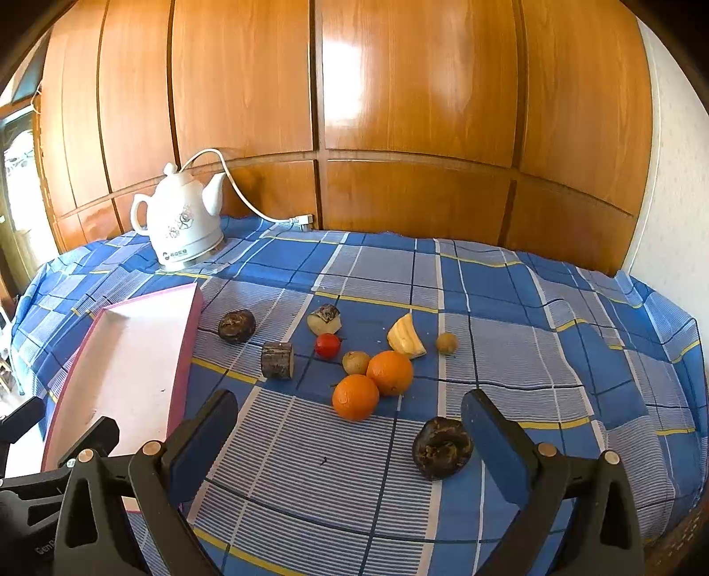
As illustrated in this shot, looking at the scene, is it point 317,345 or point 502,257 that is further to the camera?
point 502,257

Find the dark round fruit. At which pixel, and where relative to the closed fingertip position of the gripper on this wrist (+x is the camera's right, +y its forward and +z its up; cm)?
(442,448), offset (6.5, 3.7, -6.1)

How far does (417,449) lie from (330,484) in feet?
0.226

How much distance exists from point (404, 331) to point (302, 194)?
394 millimetres

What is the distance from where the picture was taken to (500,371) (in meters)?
0.253

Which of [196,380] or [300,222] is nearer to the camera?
[196,380]

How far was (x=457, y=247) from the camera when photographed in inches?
18.50

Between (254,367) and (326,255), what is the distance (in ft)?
0.805

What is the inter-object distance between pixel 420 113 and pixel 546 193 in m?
0.291

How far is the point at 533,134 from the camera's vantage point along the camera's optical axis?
1.109ft

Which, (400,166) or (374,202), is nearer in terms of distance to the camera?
(400,166)

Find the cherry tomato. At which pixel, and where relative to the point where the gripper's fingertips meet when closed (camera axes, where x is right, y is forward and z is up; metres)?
[327, 345], offset (-0.022, 0.137, 0.001)

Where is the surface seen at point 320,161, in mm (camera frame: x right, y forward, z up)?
(-56, 482, 294)

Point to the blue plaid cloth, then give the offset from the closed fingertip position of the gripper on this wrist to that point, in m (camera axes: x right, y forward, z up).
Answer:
(531, 319), offset (0.251, 0.186, 0.023)

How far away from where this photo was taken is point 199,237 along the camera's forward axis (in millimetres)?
426

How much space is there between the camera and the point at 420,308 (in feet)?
1.107

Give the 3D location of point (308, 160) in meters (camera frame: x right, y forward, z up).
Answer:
(-0.081, 0.479, 0.295)

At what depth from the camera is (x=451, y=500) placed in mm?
154

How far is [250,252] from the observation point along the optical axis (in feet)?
1.501

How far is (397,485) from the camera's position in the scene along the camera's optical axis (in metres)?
0.169
